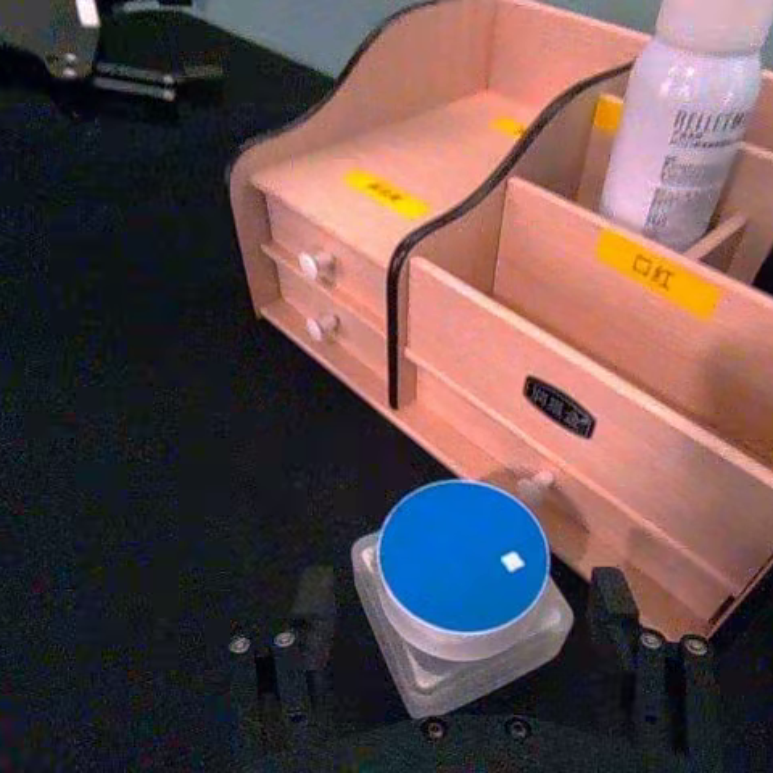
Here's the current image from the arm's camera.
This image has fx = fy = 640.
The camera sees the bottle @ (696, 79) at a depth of 0.207 metres.
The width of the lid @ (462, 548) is 0.052 metres.
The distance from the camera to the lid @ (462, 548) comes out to 0.196 metres.
